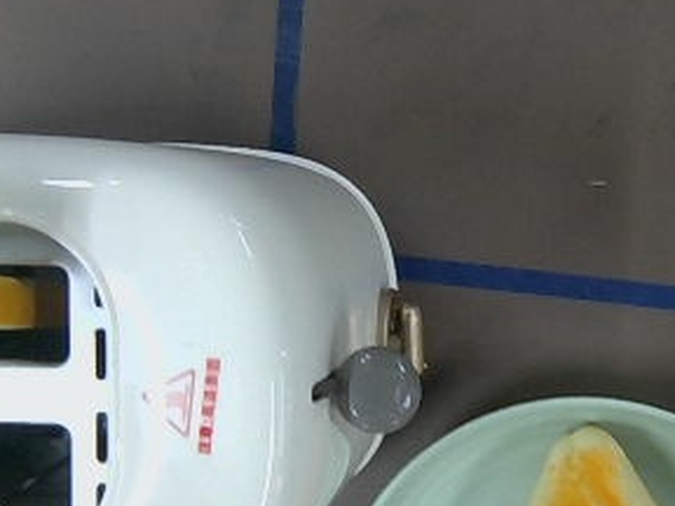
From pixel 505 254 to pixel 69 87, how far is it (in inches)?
7.34

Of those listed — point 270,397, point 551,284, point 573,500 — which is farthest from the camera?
point 551,284

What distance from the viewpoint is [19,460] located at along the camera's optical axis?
1.074 ft

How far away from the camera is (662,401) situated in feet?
1.398

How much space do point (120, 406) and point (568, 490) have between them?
0.188 meters

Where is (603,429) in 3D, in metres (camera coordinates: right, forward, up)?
(0.104, 0.417, -0.070)

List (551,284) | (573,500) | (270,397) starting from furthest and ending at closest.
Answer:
(551,284)
(573,500)
(270,397)

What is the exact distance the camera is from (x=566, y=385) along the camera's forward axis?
0.433 meters

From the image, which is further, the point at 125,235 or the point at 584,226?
the point at 584,226

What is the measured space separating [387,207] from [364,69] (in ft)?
0.181

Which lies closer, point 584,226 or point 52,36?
point 584,226

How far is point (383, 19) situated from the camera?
1.407 ft

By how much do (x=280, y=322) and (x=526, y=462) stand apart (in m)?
0.190

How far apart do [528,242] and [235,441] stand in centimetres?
18.5

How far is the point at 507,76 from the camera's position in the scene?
422 millimetres

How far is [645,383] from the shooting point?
1.399 ft

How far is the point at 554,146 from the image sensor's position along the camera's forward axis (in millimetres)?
422

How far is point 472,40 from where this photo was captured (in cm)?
42.3

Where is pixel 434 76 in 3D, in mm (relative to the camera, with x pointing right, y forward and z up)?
(38, 428, 70)

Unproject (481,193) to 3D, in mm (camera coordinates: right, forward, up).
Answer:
(57, 430, 24)

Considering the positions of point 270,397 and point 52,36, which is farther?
point 52,36

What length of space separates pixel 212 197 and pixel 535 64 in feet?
0.593

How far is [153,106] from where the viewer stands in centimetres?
45.2
